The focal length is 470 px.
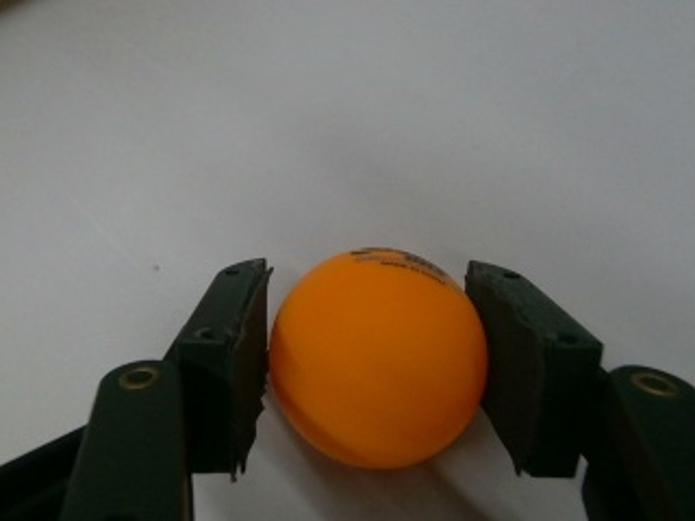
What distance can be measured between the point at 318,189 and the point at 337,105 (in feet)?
0.108

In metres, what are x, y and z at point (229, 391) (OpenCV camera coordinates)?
(-0.017, 0.018, 0.065)

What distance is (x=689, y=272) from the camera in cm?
11.9

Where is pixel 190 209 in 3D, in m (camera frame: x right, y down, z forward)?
(-0.044, -0.014, 0.129)

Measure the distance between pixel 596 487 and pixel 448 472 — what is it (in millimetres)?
38

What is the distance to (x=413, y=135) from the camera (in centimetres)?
14.1

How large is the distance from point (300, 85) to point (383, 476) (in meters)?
0.117

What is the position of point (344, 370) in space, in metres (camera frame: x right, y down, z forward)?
(-0.001, 0.016, 0.071)

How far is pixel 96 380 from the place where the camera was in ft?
0.351

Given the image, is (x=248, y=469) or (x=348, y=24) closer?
(x=248, y=469)

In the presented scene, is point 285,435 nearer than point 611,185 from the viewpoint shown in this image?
Yes

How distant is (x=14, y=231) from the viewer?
0.415 feet

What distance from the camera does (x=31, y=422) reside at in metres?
0.103

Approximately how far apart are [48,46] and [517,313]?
182 millimetres

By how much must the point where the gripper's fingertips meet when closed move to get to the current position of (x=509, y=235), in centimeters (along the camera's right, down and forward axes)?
(4.0, -1.3, 1.2)

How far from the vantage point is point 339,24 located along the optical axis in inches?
6.55

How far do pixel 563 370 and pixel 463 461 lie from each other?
4.4cm

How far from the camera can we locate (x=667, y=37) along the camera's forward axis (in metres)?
0.159

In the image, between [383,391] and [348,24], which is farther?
[348,24]

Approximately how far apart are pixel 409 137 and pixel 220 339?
0.316 ft

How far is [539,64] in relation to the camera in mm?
154

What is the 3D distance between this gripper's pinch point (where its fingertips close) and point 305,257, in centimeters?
1.8

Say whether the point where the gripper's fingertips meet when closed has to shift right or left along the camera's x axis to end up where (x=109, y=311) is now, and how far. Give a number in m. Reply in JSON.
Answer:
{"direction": "left", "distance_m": 0.062}

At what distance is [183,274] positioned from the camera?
120 millimetres

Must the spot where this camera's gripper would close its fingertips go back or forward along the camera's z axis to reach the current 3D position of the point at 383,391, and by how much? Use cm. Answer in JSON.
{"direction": "back", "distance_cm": 4.3}

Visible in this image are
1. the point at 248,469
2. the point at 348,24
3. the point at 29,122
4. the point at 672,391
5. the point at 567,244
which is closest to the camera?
the point at 672,391

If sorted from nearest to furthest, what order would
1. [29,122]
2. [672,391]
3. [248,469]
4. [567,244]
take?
[672,391]
[248,469]
[567,244]
[29,122]
